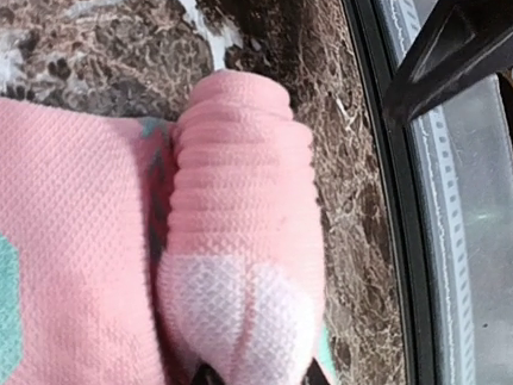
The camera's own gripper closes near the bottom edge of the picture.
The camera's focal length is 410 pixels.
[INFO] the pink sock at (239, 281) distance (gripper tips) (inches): 1.4
